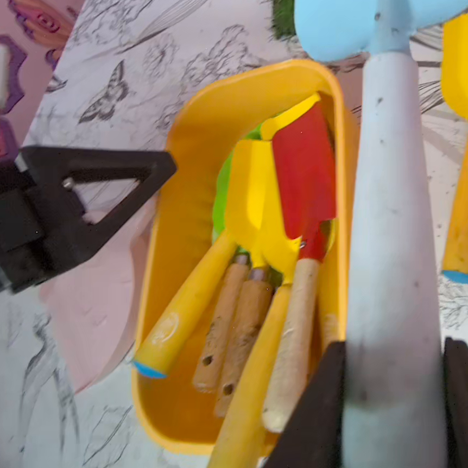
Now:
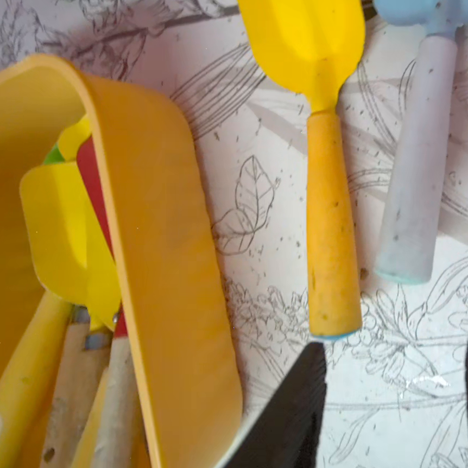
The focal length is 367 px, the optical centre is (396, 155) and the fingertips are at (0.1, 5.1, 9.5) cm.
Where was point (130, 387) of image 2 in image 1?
[312, 293]
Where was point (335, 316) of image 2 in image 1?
out of view
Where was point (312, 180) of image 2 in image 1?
[465, 173]
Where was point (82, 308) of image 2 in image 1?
[244, 253]
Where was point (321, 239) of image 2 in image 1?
[467, 209]
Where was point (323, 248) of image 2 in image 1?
out of view
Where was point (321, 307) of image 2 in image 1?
[459, 252]
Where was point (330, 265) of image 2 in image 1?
out of view
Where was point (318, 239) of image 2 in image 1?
[465, 209]
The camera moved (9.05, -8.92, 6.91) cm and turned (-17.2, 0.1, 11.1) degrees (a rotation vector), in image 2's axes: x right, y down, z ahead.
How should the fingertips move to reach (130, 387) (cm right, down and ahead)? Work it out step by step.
Match in image 1: (312, 293)
Lens distortion: small
Without the rotation = (312, 293) rotated by (17.2, -0.1, -11.1) degrees = (333, 190)
Disparity in x = 333 - 130 = 203 px
Pixels from centre = 333 - 396 = -63 px
Depth = (focal length * move right - pixels from centre * move ahead) / disparity = (367 * 9.05 - (-63) * 6.91) / 203 = (3321.35 - (-435.33)) / 203 = 3756.68 / 203 = 18.5 cm
Right of the camera: about -13.4 cm
Down from the camera: about 11.0 cm
From the fingertips = (right, down, depth) - fingertips = (-13.4, 11.0, 18.5) - (0.1, 5.1, 9.5) = (-13.5, 5.9, 9.0) cm
Between the fingers? no
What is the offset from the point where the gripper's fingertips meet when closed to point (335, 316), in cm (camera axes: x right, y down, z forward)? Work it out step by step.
Match in image 1: out of view, so can't triangulate
Depth by eye: about 16.8 cm
Right of the camera: about -2.8 cm
Down from the camera: about 6.9 cm
From the fingertips = (right, down, depth) - fingertips = (-2.8, 6.9, 16.8) - (0.1, 5.1, 9.5) = (-2.9, 1.8, 7.3) cm
Between the fingers? no
